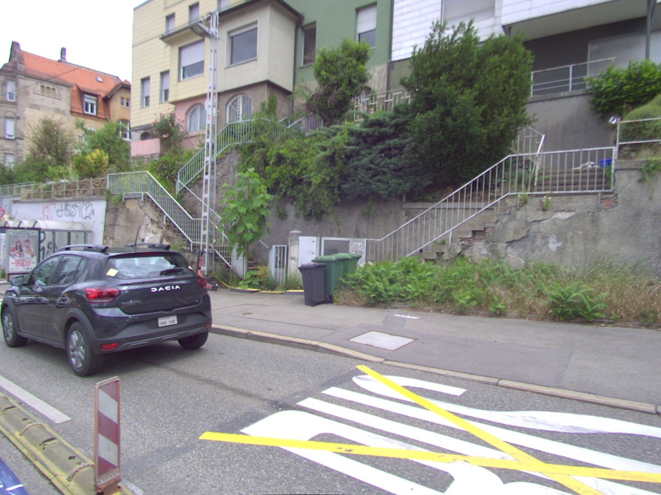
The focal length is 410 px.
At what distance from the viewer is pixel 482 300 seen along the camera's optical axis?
25.6 feet

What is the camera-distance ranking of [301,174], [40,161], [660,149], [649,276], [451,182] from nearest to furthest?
[649,276], [660,149], [451,182], [301,174], [40,161]

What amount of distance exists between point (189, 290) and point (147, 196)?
13.0 metres

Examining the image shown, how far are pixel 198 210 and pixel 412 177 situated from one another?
30.6 feet

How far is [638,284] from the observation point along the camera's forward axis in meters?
6.72

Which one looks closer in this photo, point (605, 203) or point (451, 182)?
point (605, 203)

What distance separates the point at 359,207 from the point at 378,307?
481 centimetres

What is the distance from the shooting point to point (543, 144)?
10.9m

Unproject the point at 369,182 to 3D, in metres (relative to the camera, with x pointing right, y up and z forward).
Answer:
(1.07, 1.76, 11.62)

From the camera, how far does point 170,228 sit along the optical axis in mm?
15152

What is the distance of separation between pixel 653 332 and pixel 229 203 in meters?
10.8

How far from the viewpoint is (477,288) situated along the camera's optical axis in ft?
26.1

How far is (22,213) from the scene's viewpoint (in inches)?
860

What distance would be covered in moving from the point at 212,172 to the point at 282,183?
393cm

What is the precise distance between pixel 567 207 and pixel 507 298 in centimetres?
251

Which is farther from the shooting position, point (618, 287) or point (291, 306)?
point (291, 306)

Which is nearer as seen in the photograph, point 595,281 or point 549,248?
point 595,281

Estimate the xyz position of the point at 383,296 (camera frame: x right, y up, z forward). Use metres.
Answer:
(1.13, -1.02, 8.88)

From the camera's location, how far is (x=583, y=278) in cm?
731

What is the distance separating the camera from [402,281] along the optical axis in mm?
9203

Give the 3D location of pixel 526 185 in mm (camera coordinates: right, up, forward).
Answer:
(5077, 1571, 11032)

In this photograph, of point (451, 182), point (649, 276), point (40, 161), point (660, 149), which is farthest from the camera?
point (40, 161)

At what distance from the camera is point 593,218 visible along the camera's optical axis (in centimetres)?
836
